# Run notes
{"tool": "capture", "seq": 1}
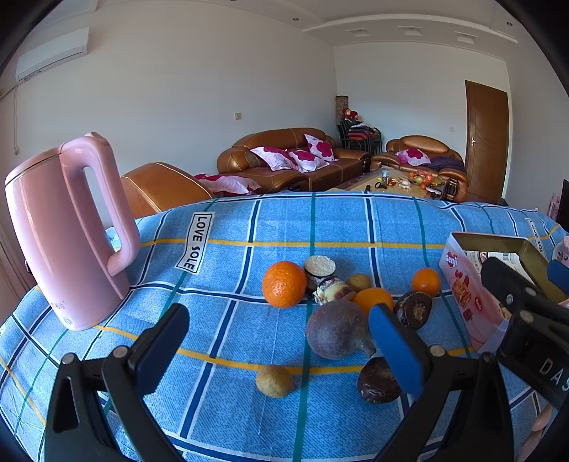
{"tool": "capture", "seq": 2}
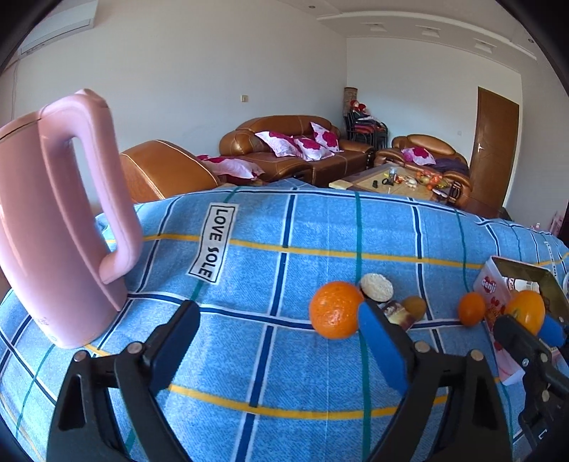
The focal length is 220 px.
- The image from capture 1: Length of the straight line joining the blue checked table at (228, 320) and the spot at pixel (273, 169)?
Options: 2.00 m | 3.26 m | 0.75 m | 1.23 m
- 2.00 m
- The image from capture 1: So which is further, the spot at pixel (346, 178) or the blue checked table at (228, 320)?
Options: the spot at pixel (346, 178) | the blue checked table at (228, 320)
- the spot at pixel (346, 178)
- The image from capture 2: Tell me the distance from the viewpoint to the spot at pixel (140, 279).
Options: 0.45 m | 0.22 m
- 0.22 m
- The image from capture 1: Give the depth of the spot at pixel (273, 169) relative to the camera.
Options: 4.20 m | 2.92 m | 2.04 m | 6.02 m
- 2.04 m
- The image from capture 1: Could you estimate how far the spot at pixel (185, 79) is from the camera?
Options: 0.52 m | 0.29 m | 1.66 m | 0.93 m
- 1.66 m
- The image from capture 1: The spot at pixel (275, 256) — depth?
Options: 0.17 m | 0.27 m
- 0.27 m
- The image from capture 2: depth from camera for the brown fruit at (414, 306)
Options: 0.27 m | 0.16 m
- 0.16 m
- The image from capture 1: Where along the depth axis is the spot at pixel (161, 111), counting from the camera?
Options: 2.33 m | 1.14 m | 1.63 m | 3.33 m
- 1.63 m
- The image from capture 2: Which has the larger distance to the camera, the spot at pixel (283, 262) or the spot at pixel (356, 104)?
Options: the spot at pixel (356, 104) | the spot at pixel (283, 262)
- the spot at pixel (356, 104)
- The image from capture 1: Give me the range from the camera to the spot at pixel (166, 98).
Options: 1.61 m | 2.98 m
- 1.61 m
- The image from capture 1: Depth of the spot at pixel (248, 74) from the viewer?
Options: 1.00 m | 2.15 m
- 2.15 m
